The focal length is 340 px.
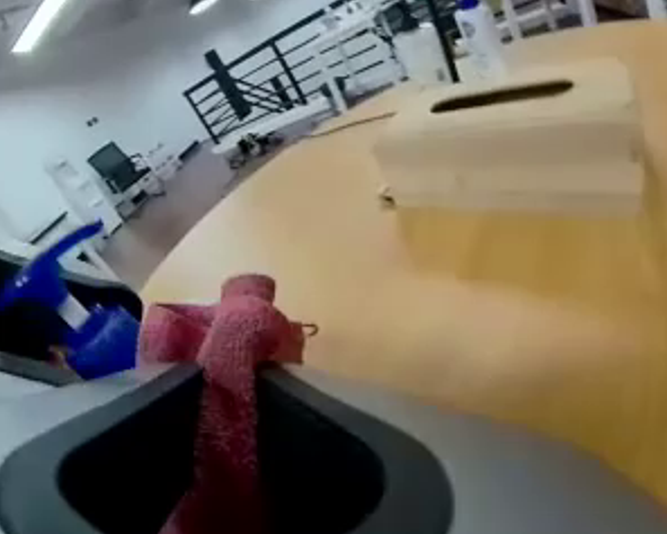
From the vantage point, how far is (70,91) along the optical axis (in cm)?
286.8

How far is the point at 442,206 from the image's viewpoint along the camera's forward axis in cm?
33.5

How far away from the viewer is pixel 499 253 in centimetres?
27.3

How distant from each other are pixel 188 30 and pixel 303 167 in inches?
209.84

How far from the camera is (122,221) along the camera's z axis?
10.909 ft

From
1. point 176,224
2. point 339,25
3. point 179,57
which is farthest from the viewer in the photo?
point 179,57

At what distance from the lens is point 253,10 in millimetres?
4161

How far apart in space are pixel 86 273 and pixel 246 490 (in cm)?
10.3

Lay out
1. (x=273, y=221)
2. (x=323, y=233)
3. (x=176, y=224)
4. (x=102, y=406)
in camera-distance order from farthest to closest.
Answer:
(x=176, y=224), (x=273, y=221), (x=323, y=233), (x=102, y=406)

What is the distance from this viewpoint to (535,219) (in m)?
0.276

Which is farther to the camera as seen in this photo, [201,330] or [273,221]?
[273,221]

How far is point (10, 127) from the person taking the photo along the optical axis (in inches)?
90.37

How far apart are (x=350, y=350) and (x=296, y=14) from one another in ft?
17.759

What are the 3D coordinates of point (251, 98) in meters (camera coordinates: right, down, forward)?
(-0.862, -1.896, 3.432)

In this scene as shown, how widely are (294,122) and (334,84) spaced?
75.6 cm

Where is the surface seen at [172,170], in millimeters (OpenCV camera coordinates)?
(-2069, -1236, 3945)

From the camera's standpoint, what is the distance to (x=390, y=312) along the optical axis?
11.08 inches

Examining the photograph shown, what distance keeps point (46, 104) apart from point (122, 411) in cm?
443.2

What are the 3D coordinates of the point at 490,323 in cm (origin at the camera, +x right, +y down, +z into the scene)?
(10.6, 3.9, 23.7)

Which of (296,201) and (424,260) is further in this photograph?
(296,201)

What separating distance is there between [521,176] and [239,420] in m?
0.272

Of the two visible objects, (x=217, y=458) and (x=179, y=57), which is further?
(x=179, y=57)

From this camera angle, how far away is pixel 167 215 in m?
2.928
